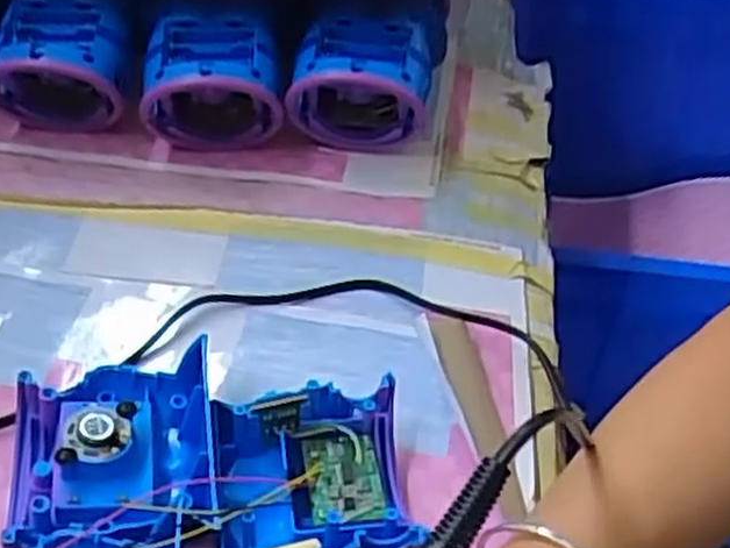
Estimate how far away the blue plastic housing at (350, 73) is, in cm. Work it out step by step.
Edges: (288, 86), (432, 85)
Actual size ≈ 8.7 cm
Apparent size = √((432 − 288)² + (86 − 85)²) = 144 px
Focal length ≈ 900 px
Distance from the camera = focal length × actual size / apparent size = 900 × 8.7 / 144 = 54.4 cm
